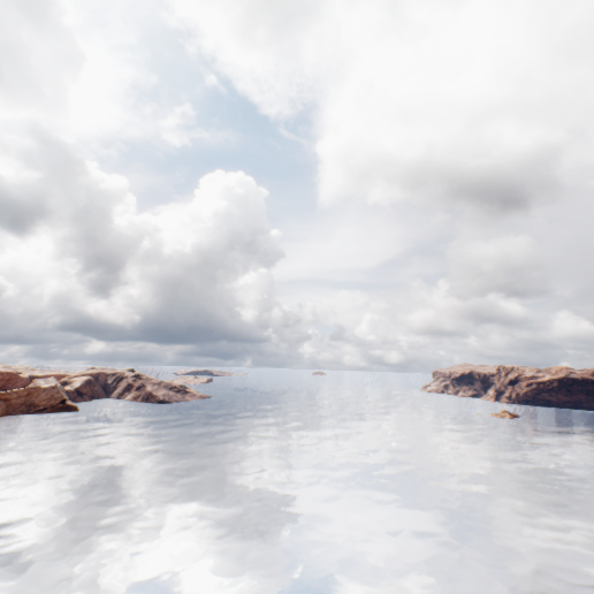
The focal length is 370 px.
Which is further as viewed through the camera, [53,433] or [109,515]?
[53,433]

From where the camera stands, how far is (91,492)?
45.6 m

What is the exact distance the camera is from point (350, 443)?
75.4m

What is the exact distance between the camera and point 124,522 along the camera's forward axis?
3802cm

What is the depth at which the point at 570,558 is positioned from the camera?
112ft

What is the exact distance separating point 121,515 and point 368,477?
33.0 m

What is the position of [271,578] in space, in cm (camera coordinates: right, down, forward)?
(-208, 2200, 2938)

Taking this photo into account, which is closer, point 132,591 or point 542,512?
point 132,591

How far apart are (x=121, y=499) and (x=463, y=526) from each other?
125ft

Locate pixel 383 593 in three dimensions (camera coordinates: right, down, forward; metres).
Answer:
(6.33, 21.98, 28.13)

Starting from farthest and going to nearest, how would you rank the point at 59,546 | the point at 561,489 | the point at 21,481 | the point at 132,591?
1. the point at 561,489
2. the point at 21,481
3. the point at 59,546
4. the point at 132,591

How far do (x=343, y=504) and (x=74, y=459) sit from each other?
43.3 meters

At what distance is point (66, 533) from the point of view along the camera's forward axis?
1382 inches

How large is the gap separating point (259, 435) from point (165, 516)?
137 ft

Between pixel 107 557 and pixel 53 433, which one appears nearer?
pixel 107 557

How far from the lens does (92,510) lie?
133 feet

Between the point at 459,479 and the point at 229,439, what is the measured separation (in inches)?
1698

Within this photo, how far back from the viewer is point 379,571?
30871mm

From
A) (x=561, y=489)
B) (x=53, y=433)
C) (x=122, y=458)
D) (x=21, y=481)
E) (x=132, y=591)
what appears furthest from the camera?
(x=53, y=433)

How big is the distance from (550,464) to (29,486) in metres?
79.1

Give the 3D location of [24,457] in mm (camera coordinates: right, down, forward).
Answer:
(-43698, 26076, 58962)

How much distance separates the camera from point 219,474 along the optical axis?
53.7 meters

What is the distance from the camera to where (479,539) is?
37.1m
